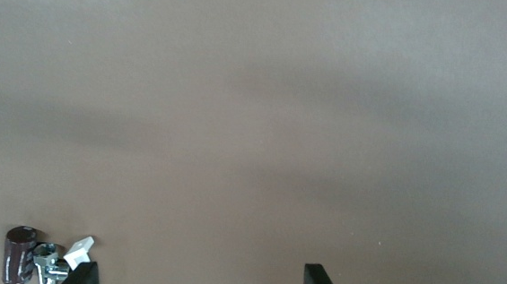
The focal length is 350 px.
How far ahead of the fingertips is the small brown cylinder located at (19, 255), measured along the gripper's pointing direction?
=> 20.0 centimeters
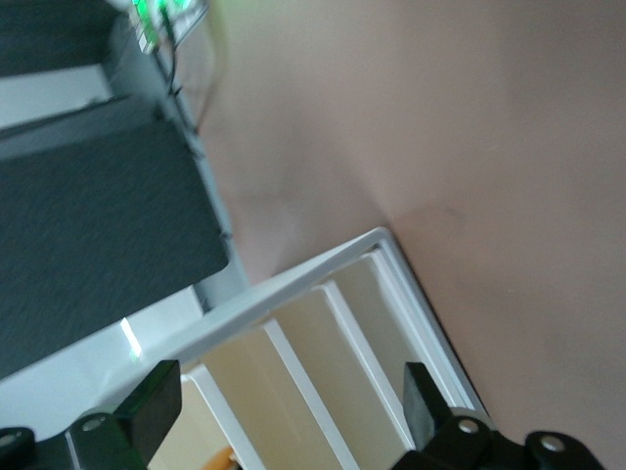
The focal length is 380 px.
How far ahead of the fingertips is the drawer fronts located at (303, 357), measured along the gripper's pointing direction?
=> 15.6 centimeters
